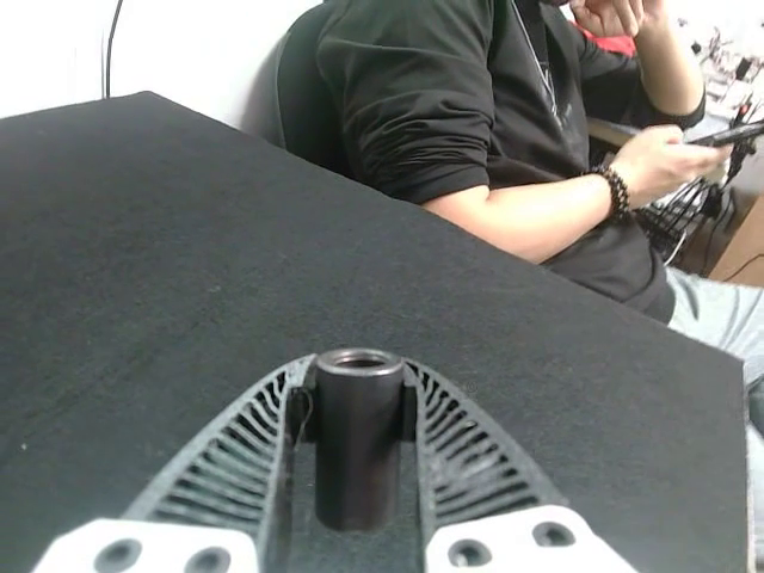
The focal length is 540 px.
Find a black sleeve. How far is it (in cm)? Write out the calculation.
Position in the image: (359, 454)
Edges: (355, 349), (355, 530)
Size in pixels = 530 − 349 = 181 px
True size ≈ 4.2 cm
Depth = focal length × true size / size in pixels = 540 × 4.2 / 181 = 12.5 cm
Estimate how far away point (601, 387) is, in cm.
31.0
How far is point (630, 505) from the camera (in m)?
0.252
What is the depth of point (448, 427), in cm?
10.5
